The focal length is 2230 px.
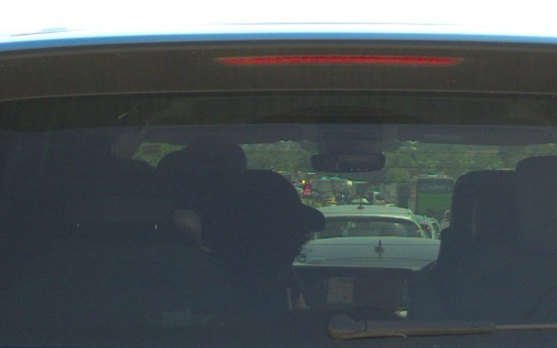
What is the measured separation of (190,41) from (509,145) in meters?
0.72

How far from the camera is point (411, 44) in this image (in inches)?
173

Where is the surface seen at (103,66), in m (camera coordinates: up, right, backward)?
(0.18, -0.30, -3.84)

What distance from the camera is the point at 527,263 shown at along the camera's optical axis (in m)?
3.85

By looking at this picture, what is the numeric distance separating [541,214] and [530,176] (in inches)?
6.8

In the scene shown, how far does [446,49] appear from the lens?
4320 mm

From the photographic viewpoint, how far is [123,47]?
13.9 feet

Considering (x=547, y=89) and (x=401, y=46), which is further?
(x=401, y=46)

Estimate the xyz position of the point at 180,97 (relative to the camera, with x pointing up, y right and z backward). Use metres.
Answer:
(0.13, -0.17, -3.95)

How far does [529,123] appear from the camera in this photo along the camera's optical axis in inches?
152

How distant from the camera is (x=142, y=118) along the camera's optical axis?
13.0ft

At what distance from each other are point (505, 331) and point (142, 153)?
72 cm

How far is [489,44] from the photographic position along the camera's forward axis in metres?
4.05

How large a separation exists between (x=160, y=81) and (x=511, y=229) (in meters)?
0.66

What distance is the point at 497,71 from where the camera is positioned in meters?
3.77

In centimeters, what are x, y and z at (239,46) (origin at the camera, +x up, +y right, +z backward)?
(25, -8, -450)

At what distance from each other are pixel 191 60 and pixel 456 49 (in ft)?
2.89

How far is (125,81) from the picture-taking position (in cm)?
384

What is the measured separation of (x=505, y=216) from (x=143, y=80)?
2.39 feet

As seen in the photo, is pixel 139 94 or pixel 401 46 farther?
pixel 401 46
